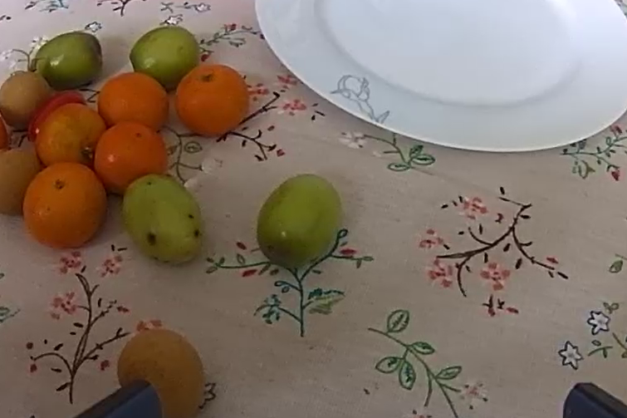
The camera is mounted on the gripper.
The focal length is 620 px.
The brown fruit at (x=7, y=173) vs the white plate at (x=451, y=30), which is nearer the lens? The brown fruit
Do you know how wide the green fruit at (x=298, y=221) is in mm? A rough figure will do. 33 millimetres
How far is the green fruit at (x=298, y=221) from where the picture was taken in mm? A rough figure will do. 213 millimetres
